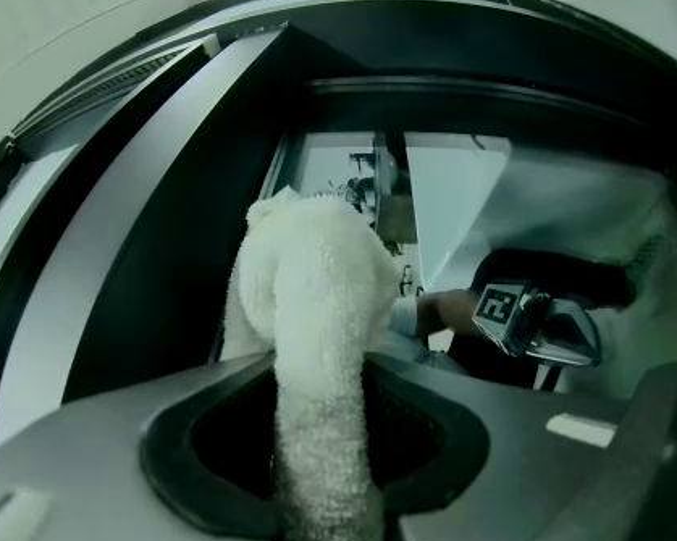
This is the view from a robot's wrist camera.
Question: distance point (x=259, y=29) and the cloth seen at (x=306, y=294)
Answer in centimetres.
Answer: 33.0

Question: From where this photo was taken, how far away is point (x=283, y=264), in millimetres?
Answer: 88

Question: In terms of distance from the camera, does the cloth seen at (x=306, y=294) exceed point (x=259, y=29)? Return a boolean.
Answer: False

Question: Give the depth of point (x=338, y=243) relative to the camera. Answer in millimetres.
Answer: 94

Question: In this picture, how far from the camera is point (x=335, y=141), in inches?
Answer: 13.9

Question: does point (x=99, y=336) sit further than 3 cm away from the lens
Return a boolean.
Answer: True

